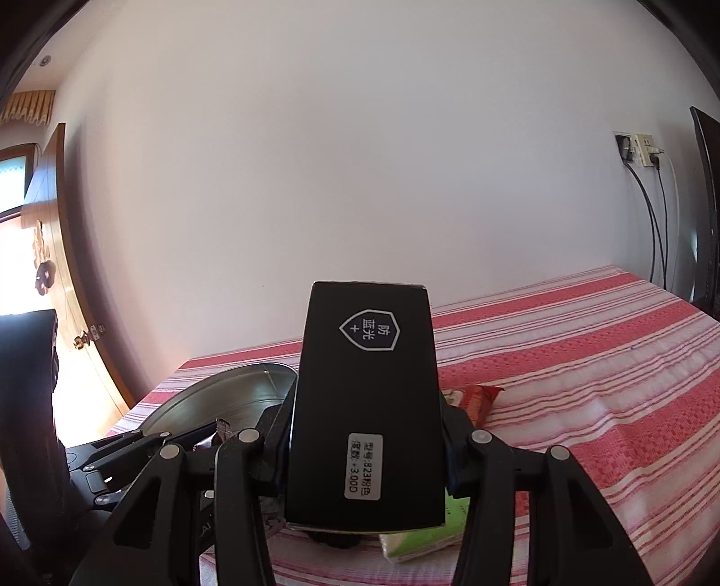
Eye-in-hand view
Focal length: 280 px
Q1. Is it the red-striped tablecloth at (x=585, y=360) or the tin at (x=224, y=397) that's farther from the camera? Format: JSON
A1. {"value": "tin"}

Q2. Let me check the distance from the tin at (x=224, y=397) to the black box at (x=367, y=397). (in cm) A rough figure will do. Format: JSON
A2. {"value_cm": 38}

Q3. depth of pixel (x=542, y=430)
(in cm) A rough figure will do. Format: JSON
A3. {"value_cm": 19}

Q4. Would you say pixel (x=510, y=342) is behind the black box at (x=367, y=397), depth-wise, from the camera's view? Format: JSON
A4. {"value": true}

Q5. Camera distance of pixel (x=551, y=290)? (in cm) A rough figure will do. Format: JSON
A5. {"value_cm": 46}

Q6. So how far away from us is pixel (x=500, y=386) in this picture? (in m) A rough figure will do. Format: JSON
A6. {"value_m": 0.27}

